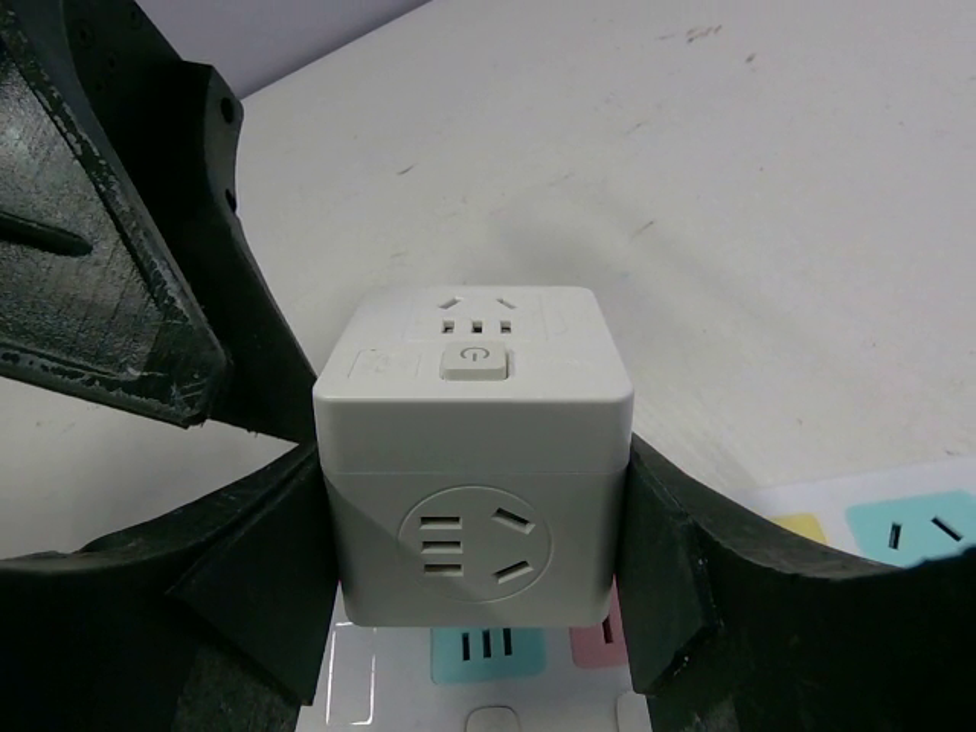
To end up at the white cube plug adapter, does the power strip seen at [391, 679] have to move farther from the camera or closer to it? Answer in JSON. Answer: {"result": "closer"}
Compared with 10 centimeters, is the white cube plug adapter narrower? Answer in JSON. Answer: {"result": true}
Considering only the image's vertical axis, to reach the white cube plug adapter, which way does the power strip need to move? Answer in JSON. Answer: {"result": "up"}
